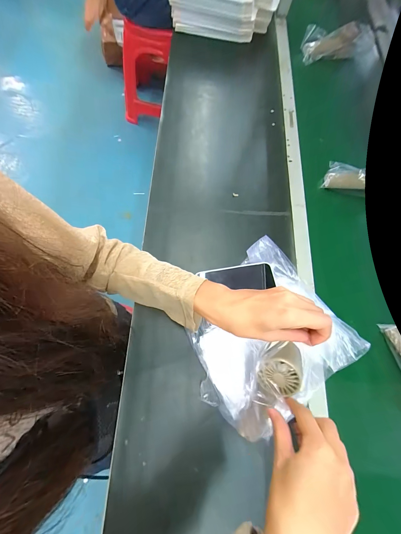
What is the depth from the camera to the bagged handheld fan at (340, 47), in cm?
66.7
